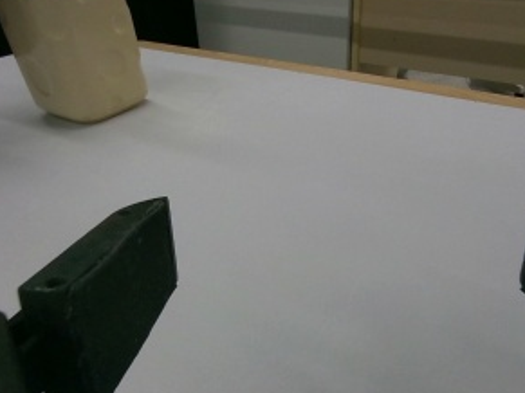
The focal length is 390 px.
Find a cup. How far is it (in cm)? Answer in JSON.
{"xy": [71, 49], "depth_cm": 31.3}
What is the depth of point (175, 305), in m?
0.180
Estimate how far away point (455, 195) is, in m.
0.253
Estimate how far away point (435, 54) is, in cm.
140.4
